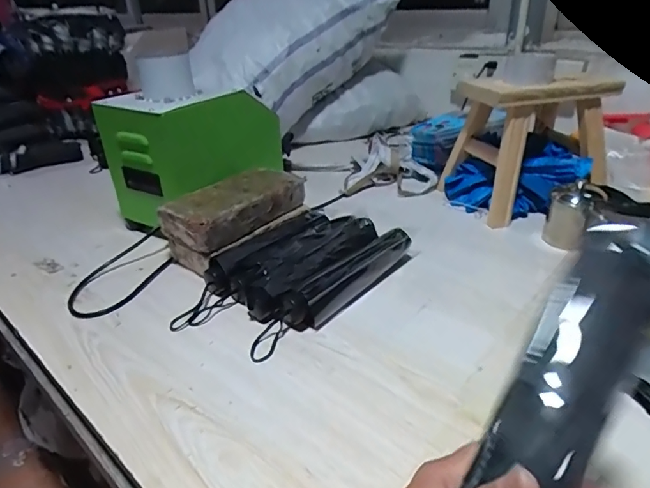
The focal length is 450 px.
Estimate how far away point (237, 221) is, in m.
0.710
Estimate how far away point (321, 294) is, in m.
0.600
